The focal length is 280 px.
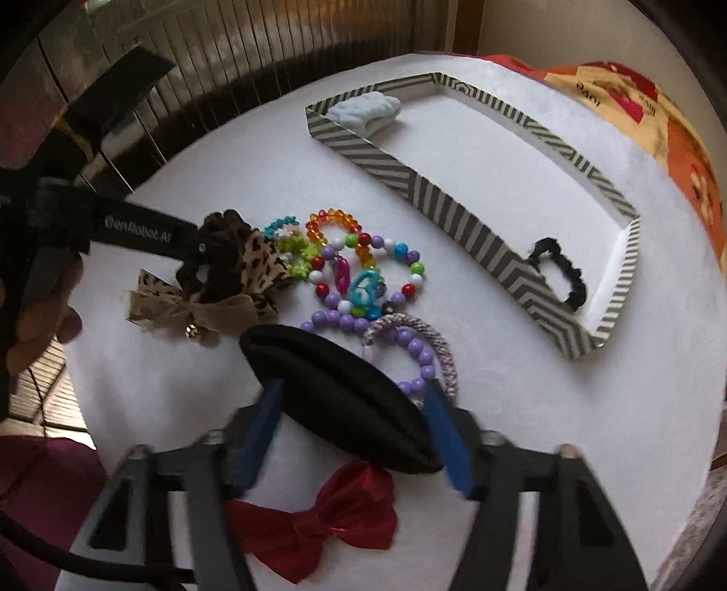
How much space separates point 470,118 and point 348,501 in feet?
1.33

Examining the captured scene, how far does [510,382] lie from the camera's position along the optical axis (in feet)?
0.51

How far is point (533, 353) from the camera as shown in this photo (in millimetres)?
163

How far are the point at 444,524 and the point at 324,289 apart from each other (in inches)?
6.66

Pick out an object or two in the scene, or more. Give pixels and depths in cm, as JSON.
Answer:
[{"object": "black scrunchie", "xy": [559, 273], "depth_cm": 18.3}, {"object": "striped tray", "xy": [409, 177], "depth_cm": 18.7}, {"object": "red bow", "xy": [336, 518], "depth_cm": 11.6}, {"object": "pale blue scrunchie", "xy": [368, 112], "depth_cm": 21.5}]

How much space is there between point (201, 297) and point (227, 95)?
1.317ft

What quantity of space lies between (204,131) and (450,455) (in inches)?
20.84

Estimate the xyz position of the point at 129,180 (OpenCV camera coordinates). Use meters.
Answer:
(-0.361, -0.211, 0.308)

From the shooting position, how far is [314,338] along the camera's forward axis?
13.0cm

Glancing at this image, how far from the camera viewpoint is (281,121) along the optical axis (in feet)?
0.91

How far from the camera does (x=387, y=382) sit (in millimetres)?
119

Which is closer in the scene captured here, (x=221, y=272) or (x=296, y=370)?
(x=296, y=370)

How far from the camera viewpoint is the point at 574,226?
20.3cm

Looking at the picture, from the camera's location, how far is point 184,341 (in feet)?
0.58

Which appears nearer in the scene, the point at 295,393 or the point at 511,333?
the point at 295,393

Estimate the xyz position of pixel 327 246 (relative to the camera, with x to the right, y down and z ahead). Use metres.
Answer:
(-0.015, -0.042, 0.179)

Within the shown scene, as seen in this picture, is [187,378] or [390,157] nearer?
[187,378]

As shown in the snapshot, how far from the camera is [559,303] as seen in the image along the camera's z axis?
0.14m
